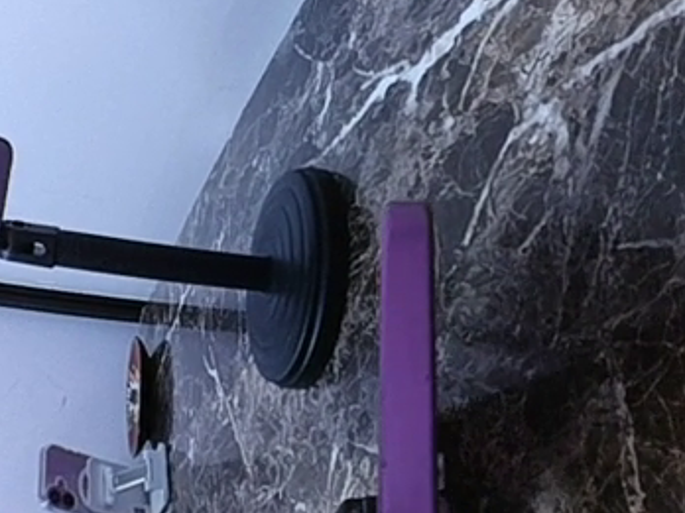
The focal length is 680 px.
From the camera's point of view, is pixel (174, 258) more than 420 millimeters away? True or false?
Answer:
false
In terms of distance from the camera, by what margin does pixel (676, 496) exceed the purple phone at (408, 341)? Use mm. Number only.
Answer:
38
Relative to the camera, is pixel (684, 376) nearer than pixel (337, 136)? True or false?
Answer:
true
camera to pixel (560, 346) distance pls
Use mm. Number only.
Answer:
168
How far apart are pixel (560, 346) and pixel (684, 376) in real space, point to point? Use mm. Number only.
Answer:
42
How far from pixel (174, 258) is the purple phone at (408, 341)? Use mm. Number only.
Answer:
245
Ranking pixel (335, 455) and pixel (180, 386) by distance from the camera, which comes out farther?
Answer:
pixel (180, 386)
